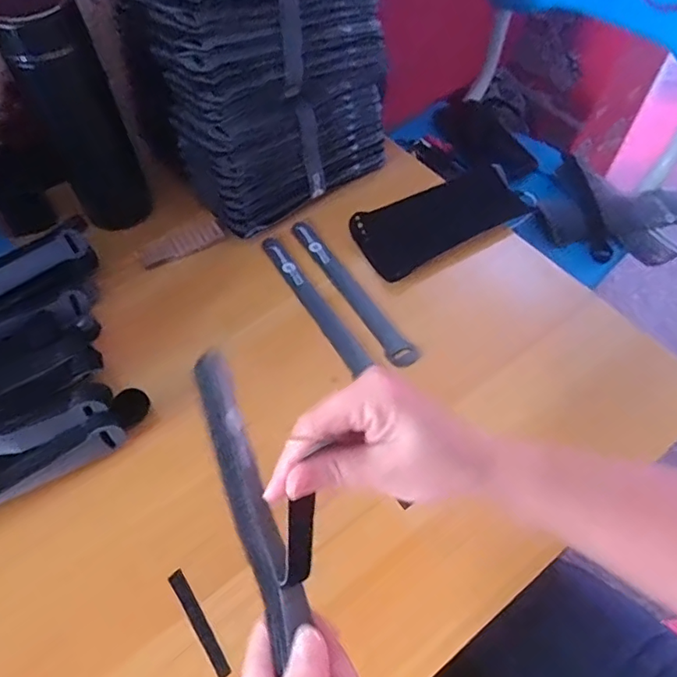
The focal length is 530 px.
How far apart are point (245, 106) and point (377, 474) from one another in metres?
0.366

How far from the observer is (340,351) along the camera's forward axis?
478mm

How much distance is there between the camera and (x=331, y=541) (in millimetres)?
380

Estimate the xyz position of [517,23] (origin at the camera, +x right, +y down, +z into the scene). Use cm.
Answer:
(37.1, -65.3, 108.5)

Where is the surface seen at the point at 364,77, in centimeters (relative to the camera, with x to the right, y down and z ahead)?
(2.7, -27.6, 55.2)

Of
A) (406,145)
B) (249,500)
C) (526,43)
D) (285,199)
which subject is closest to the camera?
(249,500)

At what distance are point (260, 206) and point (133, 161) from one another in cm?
14.2

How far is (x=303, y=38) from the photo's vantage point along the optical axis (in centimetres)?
48.2

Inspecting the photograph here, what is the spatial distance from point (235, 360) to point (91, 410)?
123 mm

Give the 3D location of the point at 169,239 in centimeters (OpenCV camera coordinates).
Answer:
(-17.7, -10.4, 54.7)

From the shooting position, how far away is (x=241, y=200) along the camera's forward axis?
1.679 feet

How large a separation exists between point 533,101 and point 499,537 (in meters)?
1.091

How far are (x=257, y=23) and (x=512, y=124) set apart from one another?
3.039ft

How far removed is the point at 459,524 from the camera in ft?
1.207

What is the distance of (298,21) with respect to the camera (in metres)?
0.471

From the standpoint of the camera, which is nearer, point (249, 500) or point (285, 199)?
point (249, 500)

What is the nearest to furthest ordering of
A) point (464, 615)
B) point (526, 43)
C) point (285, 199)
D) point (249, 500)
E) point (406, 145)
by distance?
1. point (249, 500)
2. point (464, 615)
3. point (285, 199)
4. point (406, 145)
5. point (526, 43)

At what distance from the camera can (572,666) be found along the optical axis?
1.341 ft

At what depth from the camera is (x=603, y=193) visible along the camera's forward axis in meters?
0.721

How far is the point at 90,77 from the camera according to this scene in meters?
0.482

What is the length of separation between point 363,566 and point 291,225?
346 mm

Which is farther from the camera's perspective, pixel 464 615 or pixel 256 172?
pixel 256 172

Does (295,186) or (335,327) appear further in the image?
(295,186)
